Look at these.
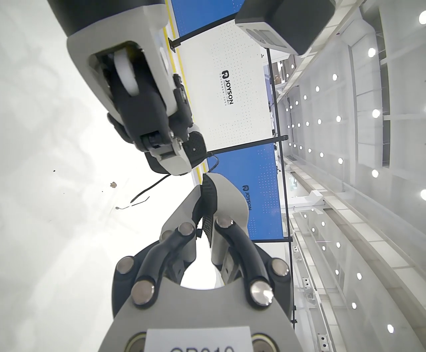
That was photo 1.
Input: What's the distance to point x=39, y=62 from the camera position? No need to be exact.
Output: 0.2 m.
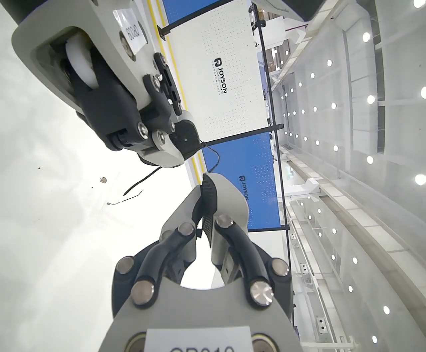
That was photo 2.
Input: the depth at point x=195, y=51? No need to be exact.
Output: 1.5 m.
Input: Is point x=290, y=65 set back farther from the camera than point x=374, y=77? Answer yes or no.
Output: Yes.
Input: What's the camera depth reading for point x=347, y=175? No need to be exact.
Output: 4.2 m.
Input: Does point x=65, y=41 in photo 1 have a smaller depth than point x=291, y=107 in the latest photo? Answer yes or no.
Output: Yes.
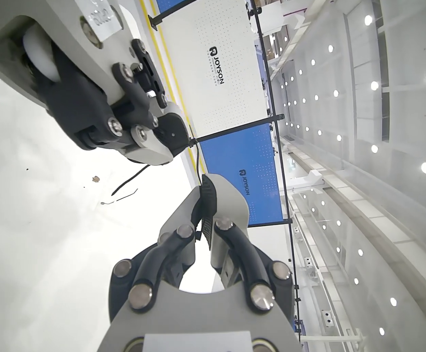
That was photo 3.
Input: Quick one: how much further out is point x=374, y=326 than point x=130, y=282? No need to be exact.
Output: 3.6 m.
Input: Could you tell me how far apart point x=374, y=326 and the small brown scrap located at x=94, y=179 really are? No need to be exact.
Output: 6.3 m.
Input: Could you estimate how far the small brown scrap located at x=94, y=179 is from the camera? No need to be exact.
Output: 0.3 m.
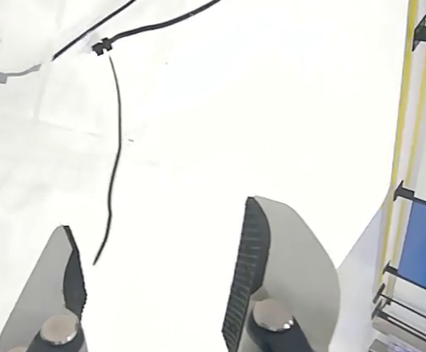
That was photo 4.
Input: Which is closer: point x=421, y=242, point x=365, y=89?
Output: Point x=365, y=89.
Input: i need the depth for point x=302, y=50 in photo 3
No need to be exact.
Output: 5.1 m.
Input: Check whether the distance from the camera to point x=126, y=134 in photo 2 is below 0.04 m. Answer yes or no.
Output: No.
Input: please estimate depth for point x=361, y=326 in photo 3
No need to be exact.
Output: 3.9 m.
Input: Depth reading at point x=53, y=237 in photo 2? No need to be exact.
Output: 0.2 m.
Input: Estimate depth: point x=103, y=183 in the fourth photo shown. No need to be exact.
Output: 0.2 m.
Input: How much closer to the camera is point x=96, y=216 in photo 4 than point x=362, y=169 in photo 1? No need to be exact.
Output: 3.7 m.
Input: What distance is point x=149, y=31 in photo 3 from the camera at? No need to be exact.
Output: 1.4 m.
